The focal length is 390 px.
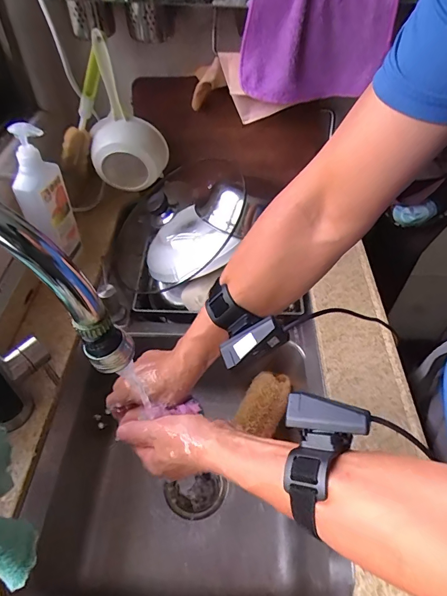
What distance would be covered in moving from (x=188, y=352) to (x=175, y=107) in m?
0.51

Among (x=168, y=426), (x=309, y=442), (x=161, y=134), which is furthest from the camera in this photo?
(x=161, y=134)

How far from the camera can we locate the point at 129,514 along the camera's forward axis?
24.49 inches

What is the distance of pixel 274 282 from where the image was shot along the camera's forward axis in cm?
38.2

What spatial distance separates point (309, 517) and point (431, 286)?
1110 millimetres

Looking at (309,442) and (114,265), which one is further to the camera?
(114,265)

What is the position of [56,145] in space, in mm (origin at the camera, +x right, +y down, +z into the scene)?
(-276, -252, 636)

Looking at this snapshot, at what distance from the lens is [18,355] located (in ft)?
1.55

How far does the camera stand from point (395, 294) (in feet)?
3.91

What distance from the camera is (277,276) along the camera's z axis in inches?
14.89

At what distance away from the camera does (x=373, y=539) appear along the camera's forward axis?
0.844ft

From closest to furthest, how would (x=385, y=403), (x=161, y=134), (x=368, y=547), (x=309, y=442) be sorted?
(x=368, y=547) → (x=309, y=442) → (x=385, y=403) → (x=161, y=134)

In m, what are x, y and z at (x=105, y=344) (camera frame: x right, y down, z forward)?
(-0.085, 0.033, 0.277)

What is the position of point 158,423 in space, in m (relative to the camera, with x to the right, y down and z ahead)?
(-0.067, 0.131, 0.403)

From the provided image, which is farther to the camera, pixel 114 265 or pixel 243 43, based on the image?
pixel 114 265

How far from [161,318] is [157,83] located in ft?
1.43

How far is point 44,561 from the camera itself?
21.50 inches

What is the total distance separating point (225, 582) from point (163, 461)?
0.31 metres

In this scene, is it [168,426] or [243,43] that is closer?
[168,426]

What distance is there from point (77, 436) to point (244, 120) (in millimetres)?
611

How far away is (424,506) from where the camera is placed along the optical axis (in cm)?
25.1

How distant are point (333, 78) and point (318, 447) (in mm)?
540

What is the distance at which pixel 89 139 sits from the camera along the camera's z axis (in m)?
0.68
